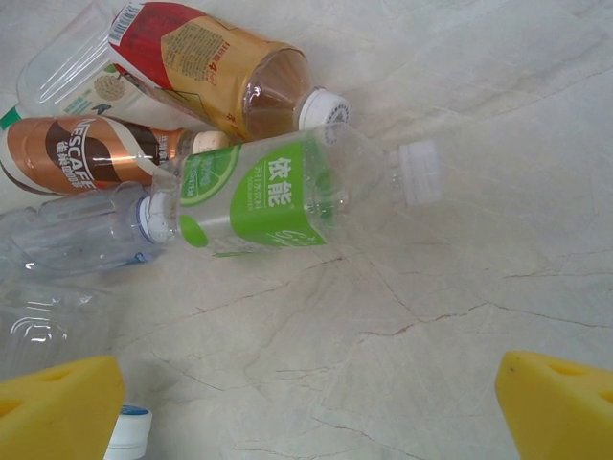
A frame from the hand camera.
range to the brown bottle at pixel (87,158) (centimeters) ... 25.0
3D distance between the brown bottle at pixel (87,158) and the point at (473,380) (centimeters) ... 26.7
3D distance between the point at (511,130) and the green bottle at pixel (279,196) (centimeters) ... 14.3
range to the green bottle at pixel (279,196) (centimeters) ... 18.6
